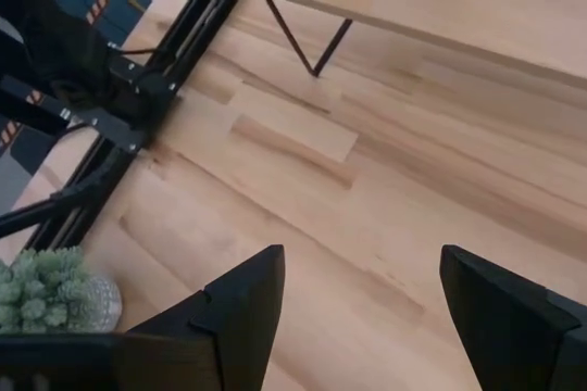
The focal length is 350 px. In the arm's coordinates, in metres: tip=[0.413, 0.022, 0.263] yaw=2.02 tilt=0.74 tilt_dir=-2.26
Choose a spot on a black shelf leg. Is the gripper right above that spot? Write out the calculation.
Black shelf leg: pixel (315, 71)
Spot straight below the gripper: (441, 289)
Offset right in the image ~ -0.138 m
Offset up in the image ~ 0.287 m
Image right, in the arm's axes = (cos(yaw), sin(yaw)) = (cos(2.02), sin(2.02)) = (-0.434, 0.901)
Image up, in the arm's axes = (-sin(yaw), cos(yaw)) = (-0.901, -0.434)
Move = offset right * image right + offset up * image up = -0.138 * (-0.434, 0.901) + 0.287 * (-0.901, -0.434) = (-0.199, -0.249) m
New position = tip + move = (0.413, 0.022) + (-0.199, -0.249) = (0.214, -0.227) m
Distance to move = sqrt((-0.199)**2 + (-0.249)**2) = 0.319 m
Lined up (within 0.02 m)? 0.319 >= 0.02, so no
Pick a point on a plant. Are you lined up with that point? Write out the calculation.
Plant: pixel (37, 298)
Spot straight below the gripper: (441, 289)
Offset right in the image ~ -0.405 m
Offset up in the image ~ -0.008 m
Image right, in the arm's axes = (cos(yaw), sin(yaw)) = (cos(2.02), sin(2.02)) = (-0.434, 0.901)
Image up, in the arm's axes = (-sin(yaw), cos(yaw)) = (-0.901, -0.434)
Move = offset right * image right + offset up * image up = -0.405 * (-0.434, 0.901) + (-0.008) * (-0.901, -0.434) = (0.183, -0.361) m
New position = tip + move = (0.413, 0.022) + (0.183, -0.361) = (0.596, -0.339) m
Distance to move = sqrt(0.183**2 + (-0.361)**2) = 0.405 m
Lined up (within 0.02 m)? 0.405 >= 0.02, so no
